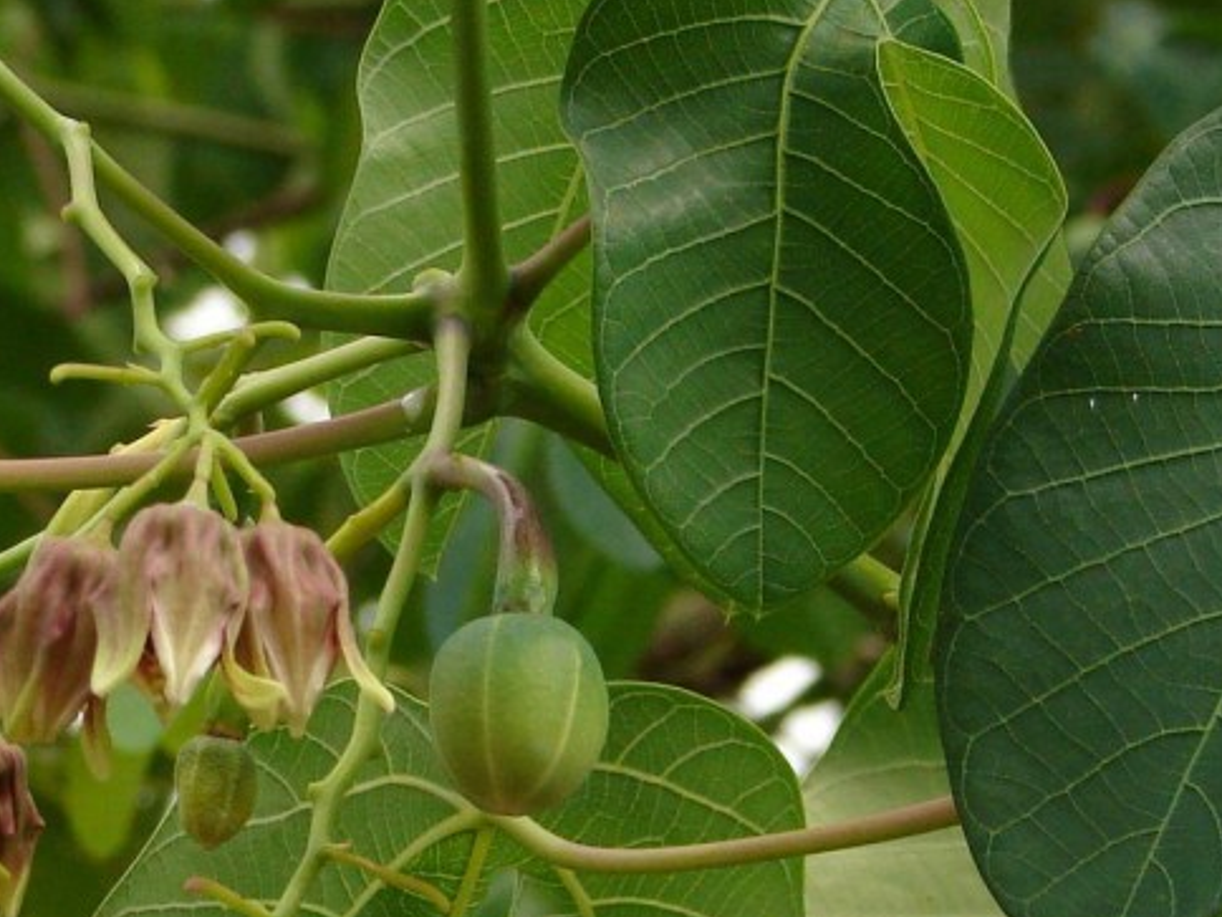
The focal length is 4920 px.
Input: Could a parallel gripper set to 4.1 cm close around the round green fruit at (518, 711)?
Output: Yes
